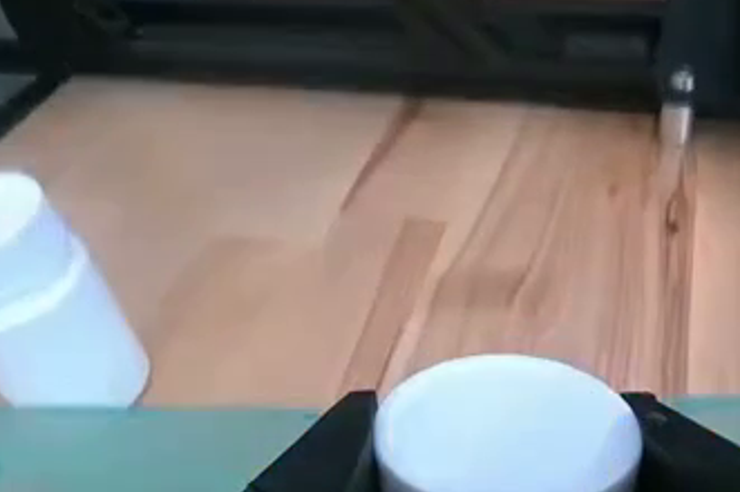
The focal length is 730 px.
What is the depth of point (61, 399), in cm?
20.6
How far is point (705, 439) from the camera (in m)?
0.087
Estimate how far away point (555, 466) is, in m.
0.086
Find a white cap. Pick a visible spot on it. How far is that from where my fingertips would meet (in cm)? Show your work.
Where the fingertips would meet: at (514, 420), depth: about 10.9 cm
White cap: at (506, 432), depth: about 9.1 cm
Forward = object depth - fingertip depth = 9.1 - 10.9 = -1.8 cm
Right of the fingertips: about -0.3 cm
Down from the fingertips: about -0.2 cm
Straight-line distance = sqrt(forward^2 + right^2 + down^2) = sqrt((-1.8)^2 + (-0.3)^2 + (-0.2)^2) = 1.8 cm
